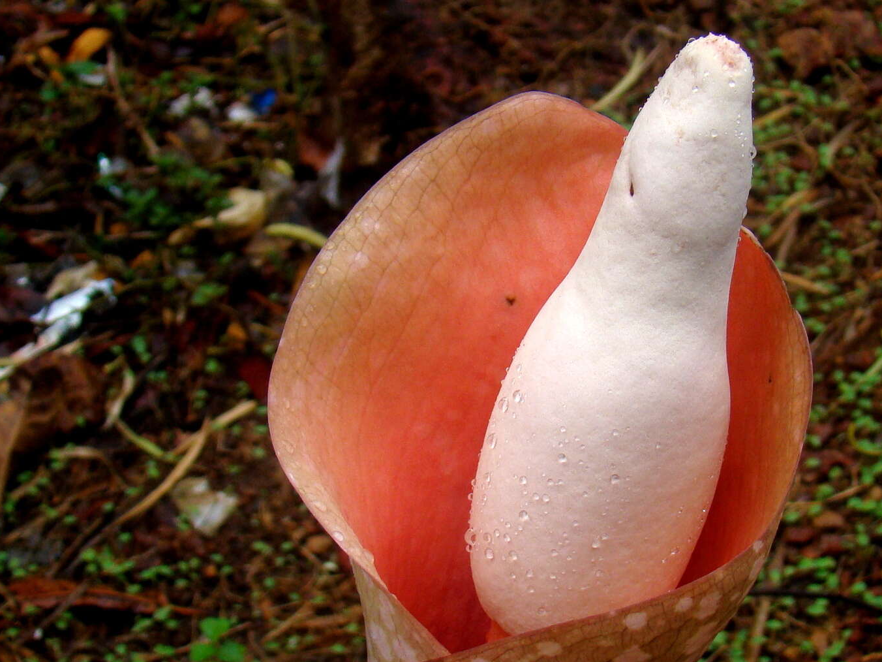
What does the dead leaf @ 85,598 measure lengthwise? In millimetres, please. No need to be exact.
54

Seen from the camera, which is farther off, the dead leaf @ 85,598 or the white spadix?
dead leaf

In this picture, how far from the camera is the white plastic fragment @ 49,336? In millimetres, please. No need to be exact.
507

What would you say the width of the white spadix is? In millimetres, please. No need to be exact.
39

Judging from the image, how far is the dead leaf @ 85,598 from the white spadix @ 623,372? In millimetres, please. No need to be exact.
221

